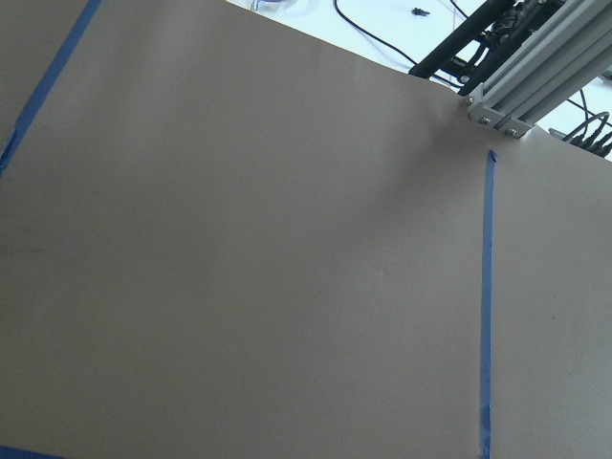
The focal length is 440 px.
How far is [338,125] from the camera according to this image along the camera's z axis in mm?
413

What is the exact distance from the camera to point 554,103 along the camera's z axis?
0.43 m

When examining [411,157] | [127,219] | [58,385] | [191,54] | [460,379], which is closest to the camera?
[58,385]

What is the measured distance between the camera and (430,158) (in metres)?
0.43

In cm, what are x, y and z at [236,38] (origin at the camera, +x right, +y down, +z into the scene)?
(-6.5, -18.0, 41.3)

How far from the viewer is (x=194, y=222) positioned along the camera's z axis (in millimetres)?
337

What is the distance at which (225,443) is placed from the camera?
0.29 metres

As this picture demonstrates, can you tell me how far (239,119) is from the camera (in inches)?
15.05

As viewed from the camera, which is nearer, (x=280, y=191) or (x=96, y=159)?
(x=96, y=159)

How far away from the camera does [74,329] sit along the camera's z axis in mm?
286

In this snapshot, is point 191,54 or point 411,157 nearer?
point 191,54

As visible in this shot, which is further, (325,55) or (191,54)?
(325,55)

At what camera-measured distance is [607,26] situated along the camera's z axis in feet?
1.16

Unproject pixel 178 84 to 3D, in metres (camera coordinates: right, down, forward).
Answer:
(-0.108, -0.125, 0.376)

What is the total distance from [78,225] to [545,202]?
433 mm

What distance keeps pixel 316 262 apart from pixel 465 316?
0.451 feet

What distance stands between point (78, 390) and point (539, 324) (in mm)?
372

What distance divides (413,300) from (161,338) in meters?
0.20

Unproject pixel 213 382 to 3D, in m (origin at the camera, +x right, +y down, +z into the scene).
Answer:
(-0.062, 0.101, 0.300)

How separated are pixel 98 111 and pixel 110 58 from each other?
0.05 m

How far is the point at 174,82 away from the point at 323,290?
0.701 ft

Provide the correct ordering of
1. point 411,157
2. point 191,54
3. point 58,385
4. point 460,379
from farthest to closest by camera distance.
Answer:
point 411,157 > point 191,54 > point 460,379 > point 58,385

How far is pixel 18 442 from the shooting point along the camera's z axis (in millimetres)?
256
